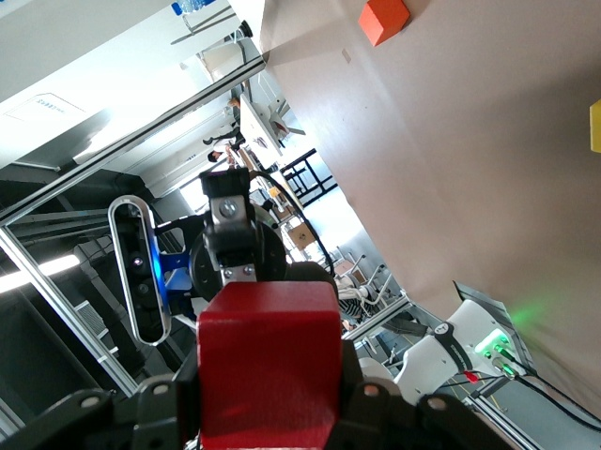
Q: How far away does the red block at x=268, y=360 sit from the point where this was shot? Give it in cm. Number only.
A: 12
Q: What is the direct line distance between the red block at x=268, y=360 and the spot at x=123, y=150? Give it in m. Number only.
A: 1.58
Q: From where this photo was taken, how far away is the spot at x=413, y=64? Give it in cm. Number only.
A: 59
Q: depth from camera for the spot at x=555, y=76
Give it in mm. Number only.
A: 386
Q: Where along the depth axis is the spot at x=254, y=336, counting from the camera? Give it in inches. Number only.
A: 5
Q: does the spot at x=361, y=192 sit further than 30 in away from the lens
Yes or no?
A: yes
